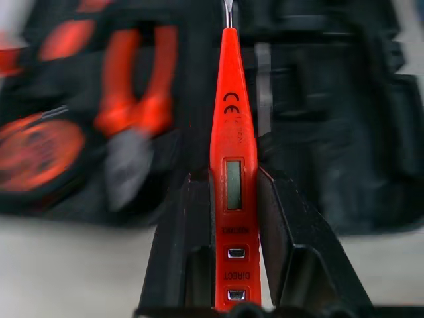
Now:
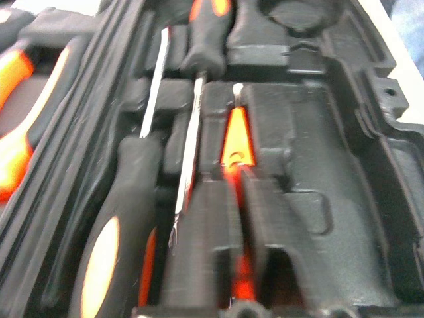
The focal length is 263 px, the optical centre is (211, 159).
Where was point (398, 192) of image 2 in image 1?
[391, 118]
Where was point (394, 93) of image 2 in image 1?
[396, 53]
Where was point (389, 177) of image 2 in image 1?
[387, 109]
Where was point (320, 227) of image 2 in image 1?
[344, 140]
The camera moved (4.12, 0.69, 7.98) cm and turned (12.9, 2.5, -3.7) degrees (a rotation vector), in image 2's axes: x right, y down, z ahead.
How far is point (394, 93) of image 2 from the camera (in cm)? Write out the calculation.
Match in image 1: (396, 53)
Lens distortion: small
Without the rotation = (396, 53) rotated by (-12.9, -2.5, 3.7) degrees = (374, 130)
Shift in y = 130 − 93 = 37 px
Pixels from centre = 130 − 159 = -29 px
Depth = (focal length × move down − pixels from centre × move ahead) / shift = (263 × 0.69 − (-29) × 7.98) / 37 = (181.47 − (-231.42)) / 37 = 412.89 / 37 = 11.2 cm
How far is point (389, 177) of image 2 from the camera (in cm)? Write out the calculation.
Match in image 1: (387, 109)
Lens distortion: small
Without the rotation = (387, 109) rotated by (-12.9, -2.5, 3.7) degrees = (370, 180)
Shift in x = 370 − 389 = -19 px
Pixels from centre = 370 − 211 = 159 px
Depth = (focal length × move right − pixels from centre × move ahead) / shift = (263 × 4.12 − 159 × 7.98) / (-19) = (1083.56 − 1268.82) / (-19) = -185.26 / (-19) = 9.8 cm
